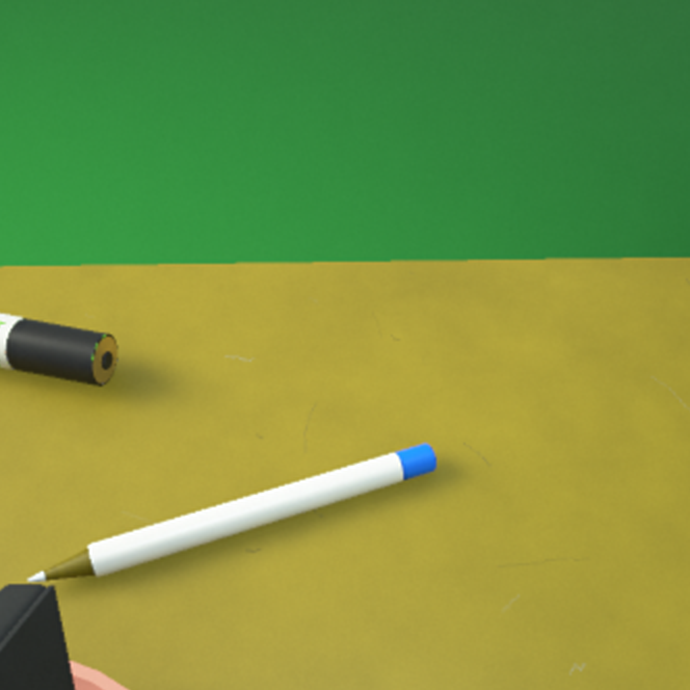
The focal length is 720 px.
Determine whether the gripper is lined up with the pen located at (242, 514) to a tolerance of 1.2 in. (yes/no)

No.

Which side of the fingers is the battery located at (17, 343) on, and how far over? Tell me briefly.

5.9 in to the left, approximately.

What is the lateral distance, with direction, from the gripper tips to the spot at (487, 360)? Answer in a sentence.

My estimate is 1.4 in to the right.

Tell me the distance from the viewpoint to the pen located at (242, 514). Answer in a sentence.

It's 9.6 in away.

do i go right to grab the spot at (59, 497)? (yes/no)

No.

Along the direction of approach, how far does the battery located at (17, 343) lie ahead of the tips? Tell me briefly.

Approximately 7.0 in.

